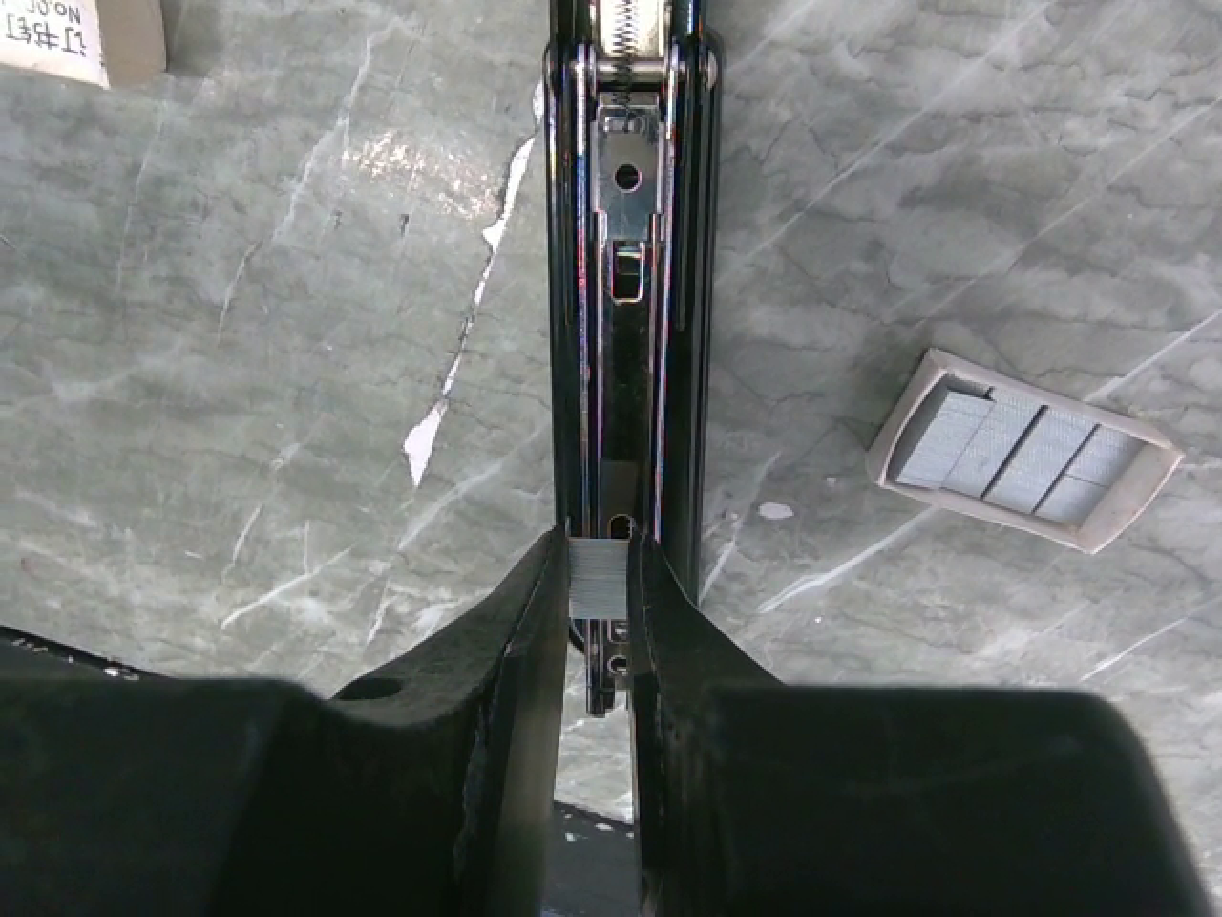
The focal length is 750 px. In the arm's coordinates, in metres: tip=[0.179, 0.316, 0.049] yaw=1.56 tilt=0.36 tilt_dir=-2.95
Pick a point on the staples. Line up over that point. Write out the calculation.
Staples: at (596, 583)
Spot straight below the gripper: (598, 548)
Error right in the picture ≈ 0.000 m
Error up in the picture ≈ -0.005 m
Picture right, in the arm's axes = (cos(yaw), sin(yaw)) = (cos(1.56), sin(1.56)) = (0.011, 1.000)
Picture up, in the arm's axes = (-sin(yaw), cos(yaw)) = (-1.000, 0.011)
Move = error right · picture right + error up · picture up = 0.000 · (0.011, 1.000) + (-0.005) · (-1.000, 0.011) = (0.005, 0.000) m
Target = tip + move = (0.179, 0.316) + (0.005, 0.000) = (0.184, 0.316) m
Length of the move = √(0.005² + 0.000²) = 0.005 m
Already lined up (within 0.02 m)? 0.005 < 0.02, so yes
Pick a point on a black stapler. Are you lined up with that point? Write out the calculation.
Black stapler: at (631, 306)
Spot straight below the gripper: (598, 548)
Error right in the picture ≈ 0.005 m
Error up in the picture ≈ 0.045 m
Picture right, in the arm's axes = (cos(yaw), sin(yaw)) = (cos(1.56), sin(1.56)) = (0.011, 1.000)
Picture up, in the arm's axes = (-sin(yaw), cos(yaw)) = (-1.000, 0.011)
Move = error right · picture right + error up · picture up = 0.005 · (0.011, 1.000) + 0.045 · (-1.000, 0.011) = (-0.045, 0.005) m
Target = tip + move = (0.179, 0.316) + (-0.045, 0.005) = (0.134, 0.321) m
Length of the move = √((-0.045)² + 0.005²) = 0.045 m
Lined up (within 0.02 m)? 0.045 ≥ 0.02, so no
